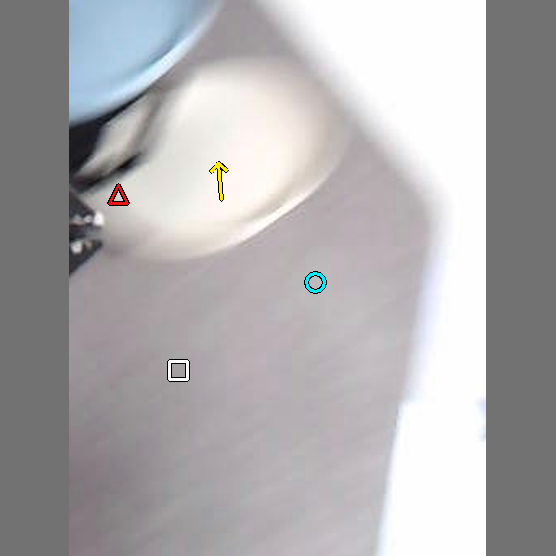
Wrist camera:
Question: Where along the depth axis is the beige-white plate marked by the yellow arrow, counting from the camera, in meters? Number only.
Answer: 0.653

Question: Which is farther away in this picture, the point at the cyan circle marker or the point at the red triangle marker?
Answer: point at the cyan circle marker

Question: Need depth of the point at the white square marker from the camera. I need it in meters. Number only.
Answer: 0.703

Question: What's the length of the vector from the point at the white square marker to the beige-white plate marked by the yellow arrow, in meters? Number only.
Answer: 0.201

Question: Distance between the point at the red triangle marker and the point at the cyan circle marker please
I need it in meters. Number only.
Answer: 0.327

